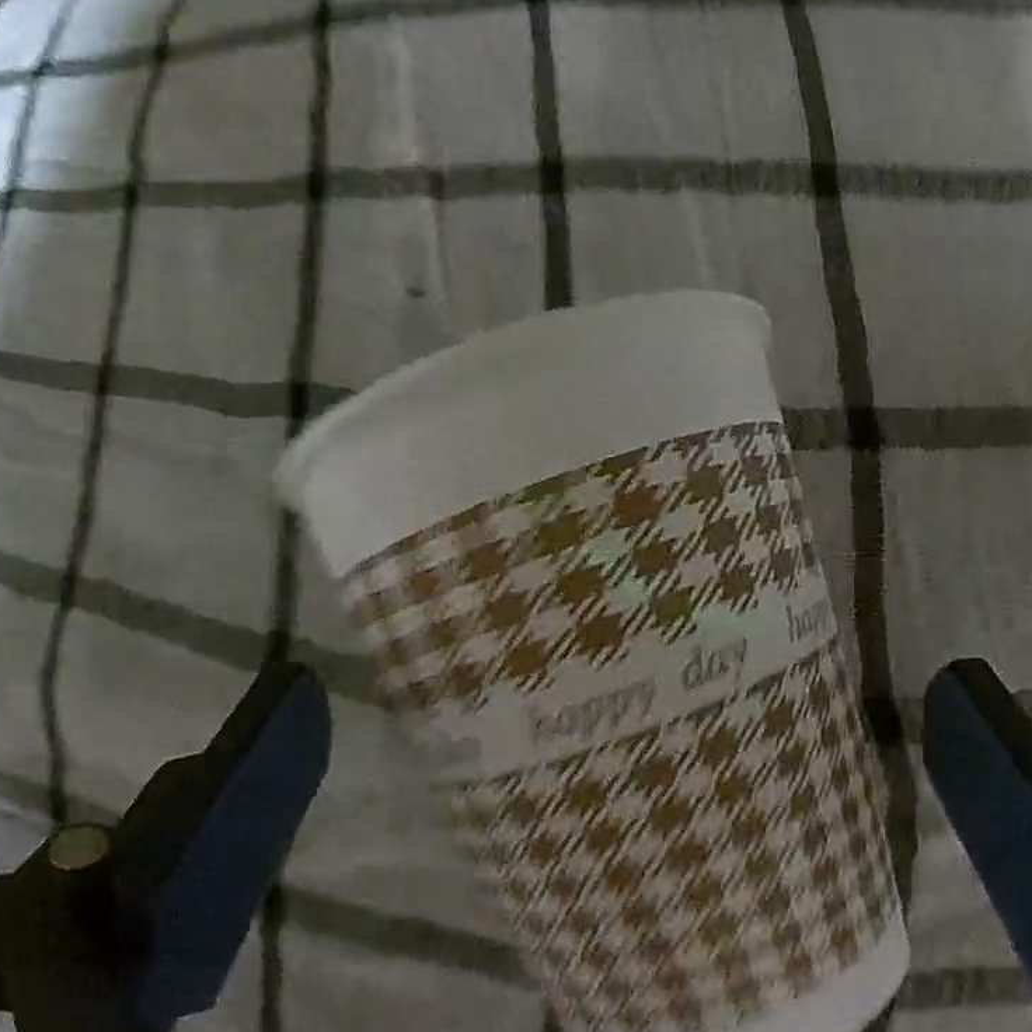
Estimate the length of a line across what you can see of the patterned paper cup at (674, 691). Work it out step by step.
Actual size ≈ 5.1 cm
Edges: (425, 753), (842, 650)
Size in pixels = √((842 - 425)² + (753 - 650)²) = 430 px
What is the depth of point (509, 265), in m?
0.171
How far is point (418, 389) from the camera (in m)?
0.090
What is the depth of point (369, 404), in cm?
9.2
